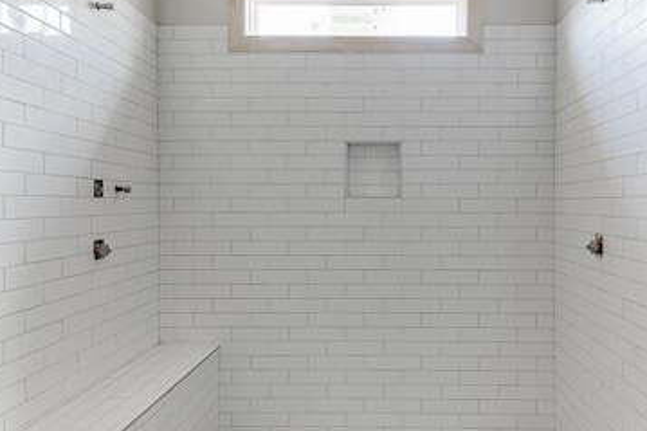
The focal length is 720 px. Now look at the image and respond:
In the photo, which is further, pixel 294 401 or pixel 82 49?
pixel 294 401

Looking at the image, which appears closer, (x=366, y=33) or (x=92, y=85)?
(x=92, y=85)

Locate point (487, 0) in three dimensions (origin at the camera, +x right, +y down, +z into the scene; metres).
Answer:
(0.77, -1.01, 3.35)

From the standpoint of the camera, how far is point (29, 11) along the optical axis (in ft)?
7.66

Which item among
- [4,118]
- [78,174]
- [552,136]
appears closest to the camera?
[4,118]

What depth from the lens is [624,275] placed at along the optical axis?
2402 mm

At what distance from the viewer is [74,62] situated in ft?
8.72

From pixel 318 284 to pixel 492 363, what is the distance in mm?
908

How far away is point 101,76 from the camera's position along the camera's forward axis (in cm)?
288

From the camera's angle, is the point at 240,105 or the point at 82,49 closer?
the point at 82,49

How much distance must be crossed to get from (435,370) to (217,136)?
1518mm

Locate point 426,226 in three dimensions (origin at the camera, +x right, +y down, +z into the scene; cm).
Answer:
(49, 5, 340)

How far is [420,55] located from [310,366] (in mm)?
1561

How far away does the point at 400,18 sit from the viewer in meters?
3.44

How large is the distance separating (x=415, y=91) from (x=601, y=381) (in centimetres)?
153

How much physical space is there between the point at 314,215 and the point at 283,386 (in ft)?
2.72

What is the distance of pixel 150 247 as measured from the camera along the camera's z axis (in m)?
3.40

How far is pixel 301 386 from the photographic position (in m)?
3.45

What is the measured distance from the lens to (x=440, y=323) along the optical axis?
3402 millimetres

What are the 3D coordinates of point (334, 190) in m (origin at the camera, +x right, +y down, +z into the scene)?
(0.05, -0.12, 3.42)

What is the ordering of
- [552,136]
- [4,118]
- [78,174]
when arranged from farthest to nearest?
[552,136] > [78,174] > [4,118]

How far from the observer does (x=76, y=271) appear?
2658 millimetres

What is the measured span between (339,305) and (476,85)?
122 cm
